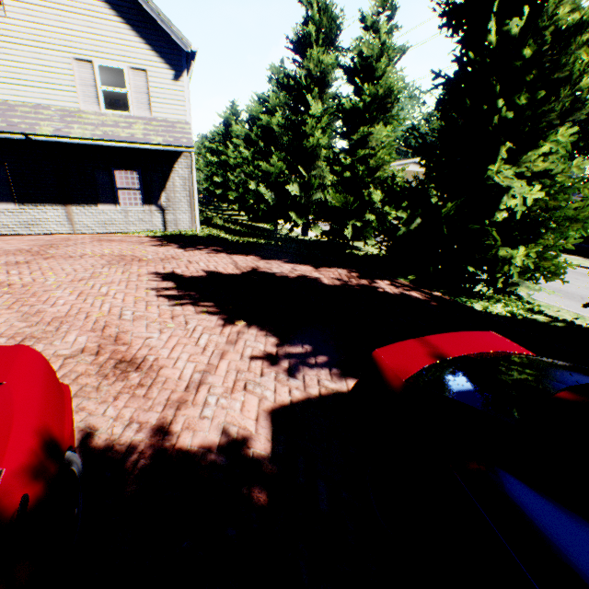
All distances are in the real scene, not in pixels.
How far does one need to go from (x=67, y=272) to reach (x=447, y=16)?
1070 centimetres

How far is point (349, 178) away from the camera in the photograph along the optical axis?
11820 millimetres

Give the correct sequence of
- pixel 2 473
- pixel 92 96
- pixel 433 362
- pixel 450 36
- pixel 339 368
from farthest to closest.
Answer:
1. pixel 92 96
2. pixel 450 36
3. pixel 339 368
4. pixel 433 362
5. pixel 2 473

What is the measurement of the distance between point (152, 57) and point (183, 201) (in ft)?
17.0

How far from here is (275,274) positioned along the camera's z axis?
7.24 metres

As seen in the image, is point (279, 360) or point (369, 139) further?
point (369, 139)

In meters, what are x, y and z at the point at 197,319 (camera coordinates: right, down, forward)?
(-1.57, 0.41, 4.76)

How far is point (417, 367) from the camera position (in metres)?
2.48

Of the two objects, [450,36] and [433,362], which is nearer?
[433,362]

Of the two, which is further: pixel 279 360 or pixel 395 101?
pixel 395 101

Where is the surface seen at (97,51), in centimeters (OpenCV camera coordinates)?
(-700, -863, 1045)

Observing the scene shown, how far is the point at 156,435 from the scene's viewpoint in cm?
288

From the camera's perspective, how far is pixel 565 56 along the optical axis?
5883 millimetres

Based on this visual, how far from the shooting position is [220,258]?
27.9 ft

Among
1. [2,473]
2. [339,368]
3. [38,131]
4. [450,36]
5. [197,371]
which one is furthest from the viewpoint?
[38,131]

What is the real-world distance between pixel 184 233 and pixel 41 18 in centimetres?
796

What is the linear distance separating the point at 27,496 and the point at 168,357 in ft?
8.03

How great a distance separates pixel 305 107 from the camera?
1593 cm

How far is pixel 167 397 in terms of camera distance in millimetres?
3311

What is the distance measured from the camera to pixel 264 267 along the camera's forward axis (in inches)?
307

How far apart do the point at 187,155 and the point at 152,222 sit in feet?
10.7

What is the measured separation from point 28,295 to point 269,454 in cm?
536

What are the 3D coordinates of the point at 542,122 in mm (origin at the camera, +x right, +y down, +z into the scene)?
(5718, -3957, 6789)
